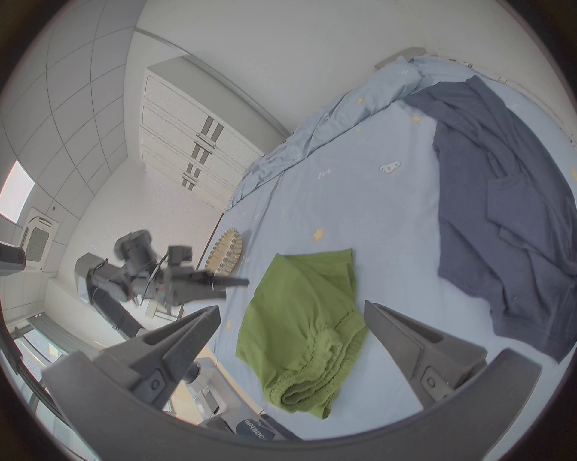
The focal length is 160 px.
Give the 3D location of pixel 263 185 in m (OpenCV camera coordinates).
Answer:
(-0.153, -0.296, 0.966)

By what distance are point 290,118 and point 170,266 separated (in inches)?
72.63

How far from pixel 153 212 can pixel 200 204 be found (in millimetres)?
946

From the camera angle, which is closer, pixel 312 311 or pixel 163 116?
pixel 312 311

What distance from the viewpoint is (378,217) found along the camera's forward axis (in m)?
0.276

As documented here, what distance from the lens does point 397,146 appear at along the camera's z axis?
31.1 cm

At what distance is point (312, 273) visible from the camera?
29.2cm

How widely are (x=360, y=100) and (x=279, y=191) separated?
1.718 feet

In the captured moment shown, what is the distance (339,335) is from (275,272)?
0.206 m

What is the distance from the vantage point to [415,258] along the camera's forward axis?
19.1 cm

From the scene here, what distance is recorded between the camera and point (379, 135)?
382 millimetres

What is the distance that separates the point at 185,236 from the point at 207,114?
2235 mm

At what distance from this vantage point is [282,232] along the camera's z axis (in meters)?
0.506

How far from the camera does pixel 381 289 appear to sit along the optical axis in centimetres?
20.9

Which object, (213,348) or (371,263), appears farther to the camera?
(213,348)

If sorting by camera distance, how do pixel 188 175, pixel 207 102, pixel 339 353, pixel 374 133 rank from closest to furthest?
1. pixel 339 353
2. pixel 374 133
3. pixel 207 102
4. pixel 188 175

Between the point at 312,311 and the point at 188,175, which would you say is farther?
the point at 188,175

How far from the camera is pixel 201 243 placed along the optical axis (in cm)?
278.8

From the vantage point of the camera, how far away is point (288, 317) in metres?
0.261

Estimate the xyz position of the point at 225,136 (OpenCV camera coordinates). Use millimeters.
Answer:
(-597, -914, 1294)

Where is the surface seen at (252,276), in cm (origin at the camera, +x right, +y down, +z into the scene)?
(-11.7, 15.1, 49.8)

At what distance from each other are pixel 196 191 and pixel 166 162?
668 millimetres

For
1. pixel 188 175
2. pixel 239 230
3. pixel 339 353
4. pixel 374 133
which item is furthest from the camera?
pixel 188 175
